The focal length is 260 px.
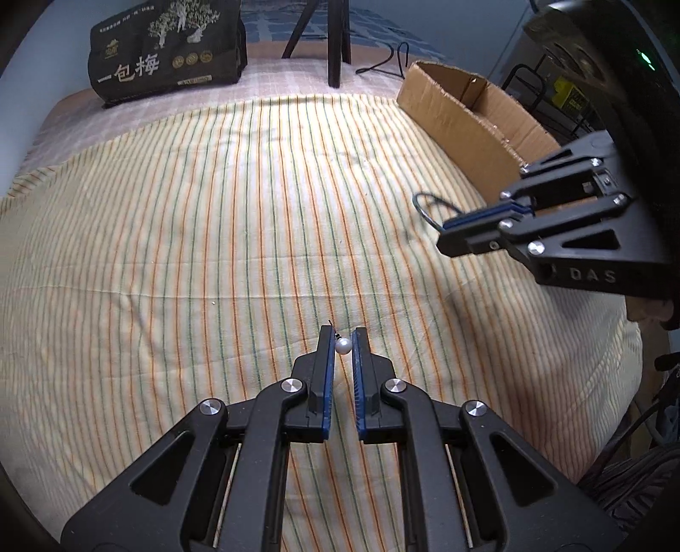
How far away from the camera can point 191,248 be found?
0.15m

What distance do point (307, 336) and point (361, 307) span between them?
0.117ft

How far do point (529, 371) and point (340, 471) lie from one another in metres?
0.15

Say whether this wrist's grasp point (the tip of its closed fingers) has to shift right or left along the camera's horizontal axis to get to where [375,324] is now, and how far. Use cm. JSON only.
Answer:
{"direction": "right", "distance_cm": 2.1}

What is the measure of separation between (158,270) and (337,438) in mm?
146

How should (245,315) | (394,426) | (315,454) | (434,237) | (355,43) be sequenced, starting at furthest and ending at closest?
(355,43)
(434,237)
(245,315)
(315,454)
(394,426)

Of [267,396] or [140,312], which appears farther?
[140,312]

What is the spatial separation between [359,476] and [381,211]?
0.17 meters

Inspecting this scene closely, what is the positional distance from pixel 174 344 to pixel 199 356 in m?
0.02

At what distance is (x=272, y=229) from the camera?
16.4cm

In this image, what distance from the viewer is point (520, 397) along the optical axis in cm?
14.2

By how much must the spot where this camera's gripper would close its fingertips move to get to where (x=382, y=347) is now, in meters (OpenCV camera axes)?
(0.024, 0.011, 0.015)

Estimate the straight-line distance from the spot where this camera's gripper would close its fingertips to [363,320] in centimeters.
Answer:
2.4

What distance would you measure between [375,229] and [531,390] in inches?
6.87

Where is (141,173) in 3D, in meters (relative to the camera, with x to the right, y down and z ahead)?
(-0.170, -0.080, 0.164)

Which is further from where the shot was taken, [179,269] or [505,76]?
[505,76]

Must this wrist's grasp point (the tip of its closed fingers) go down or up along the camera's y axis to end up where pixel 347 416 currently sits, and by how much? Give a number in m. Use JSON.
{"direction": "down", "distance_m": 0.045}

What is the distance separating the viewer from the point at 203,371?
12.0 cm

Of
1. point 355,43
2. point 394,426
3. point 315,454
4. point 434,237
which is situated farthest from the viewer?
point 355,43

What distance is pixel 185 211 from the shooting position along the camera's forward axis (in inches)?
6.25

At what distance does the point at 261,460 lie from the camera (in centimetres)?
4.8

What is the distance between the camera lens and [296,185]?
0.18 meters

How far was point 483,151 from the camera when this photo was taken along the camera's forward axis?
7.46 inches

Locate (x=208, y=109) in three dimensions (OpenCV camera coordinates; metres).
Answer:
(-0.135, -0.162, 0.206)

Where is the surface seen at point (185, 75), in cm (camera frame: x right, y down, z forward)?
(-19.1, -23.8, 21.4)

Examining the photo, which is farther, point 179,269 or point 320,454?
point 179,269

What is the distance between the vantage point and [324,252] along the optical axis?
0.16 m
